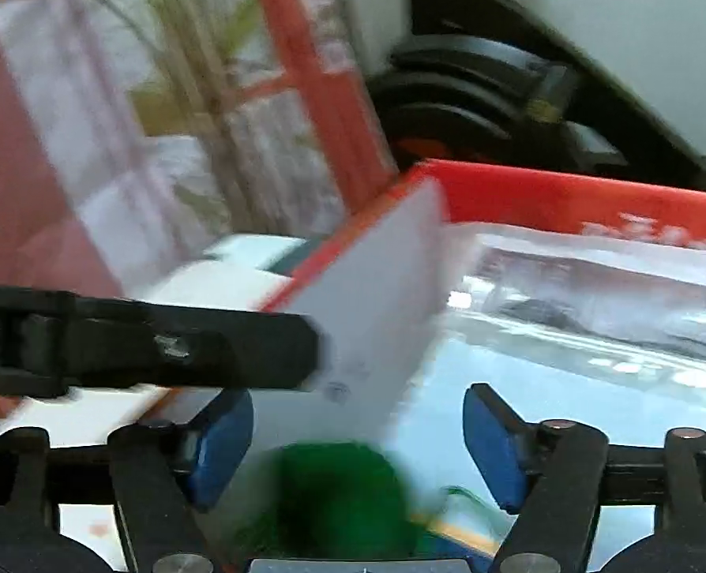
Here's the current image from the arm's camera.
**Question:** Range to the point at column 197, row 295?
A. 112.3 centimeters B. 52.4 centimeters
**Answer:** B

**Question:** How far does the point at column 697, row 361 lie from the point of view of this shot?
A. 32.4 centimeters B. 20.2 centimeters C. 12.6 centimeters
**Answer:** B

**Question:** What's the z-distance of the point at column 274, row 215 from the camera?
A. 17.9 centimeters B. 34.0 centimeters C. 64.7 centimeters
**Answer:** C

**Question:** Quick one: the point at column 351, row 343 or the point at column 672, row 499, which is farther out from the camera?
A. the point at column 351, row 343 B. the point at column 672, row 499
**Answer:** A

